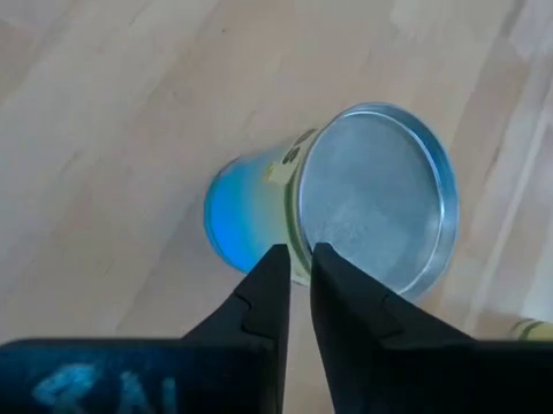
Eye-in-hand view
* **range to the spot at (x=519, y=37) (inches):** 13
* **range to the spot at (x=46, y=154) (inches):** 6
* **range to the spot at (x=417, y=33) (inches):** 10
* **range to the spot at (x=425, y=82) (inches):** 11
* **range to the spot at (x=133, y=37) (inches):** 7
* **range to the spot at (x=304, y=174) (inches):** 5
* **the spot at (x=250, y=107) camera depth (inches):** 8
